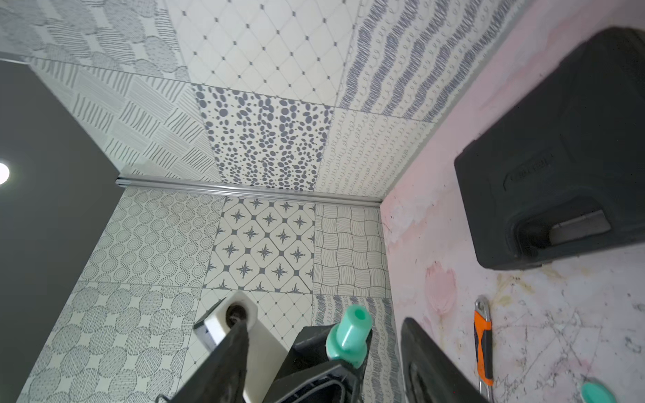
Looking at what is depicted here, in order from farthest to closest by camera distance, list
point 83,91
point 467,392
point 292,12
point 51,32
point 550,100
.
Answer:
point 83,91
point 51,32
point 292,12
point 550,100
point 467,392

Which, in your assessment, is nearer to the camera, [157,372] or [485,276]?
[485,276]

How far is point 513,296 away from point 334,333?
1.169 ft

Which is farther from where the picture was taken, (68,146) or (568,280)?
(68,146)

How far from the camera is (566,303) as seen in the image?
29.3 centimetres

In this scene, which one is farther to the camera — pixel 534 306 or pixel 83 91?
pixel 83 91

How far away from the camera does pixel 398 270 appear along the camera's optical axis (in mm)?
722

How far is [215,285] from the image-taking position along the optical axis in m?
0.715

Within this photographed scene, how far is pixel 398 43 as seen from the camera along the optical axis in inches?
17.80

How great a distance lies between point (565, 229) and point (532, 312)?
0.390ft

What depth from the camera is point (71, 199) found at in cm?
62.7

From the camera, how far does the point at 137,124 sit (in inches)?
24.58

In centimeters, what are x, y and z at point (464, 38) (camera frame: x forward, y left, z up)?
(44.4, -27.3, 29.3)

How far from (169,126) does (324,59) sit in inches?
17.95

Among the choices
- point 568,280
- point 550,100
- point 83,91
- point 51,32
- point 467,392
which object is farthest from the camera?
point 83,91

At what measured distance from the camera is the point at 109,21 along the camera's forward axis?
0.421 m

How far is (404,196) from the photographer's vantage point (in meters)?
0.719

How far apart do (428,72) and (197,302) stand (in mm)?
821

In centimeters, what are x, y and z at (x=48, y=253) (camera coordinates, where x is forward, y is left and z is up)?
(57.5, 68.0, -12.1)

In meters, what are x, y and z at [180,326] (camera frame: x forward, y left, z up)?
(0.650, 0.394, -0.323)

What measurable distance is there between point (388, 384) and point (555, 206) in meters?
0.651

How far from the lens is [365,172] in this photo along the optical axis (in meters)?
0.793

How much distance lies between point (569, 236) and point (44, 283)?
3.422 feet
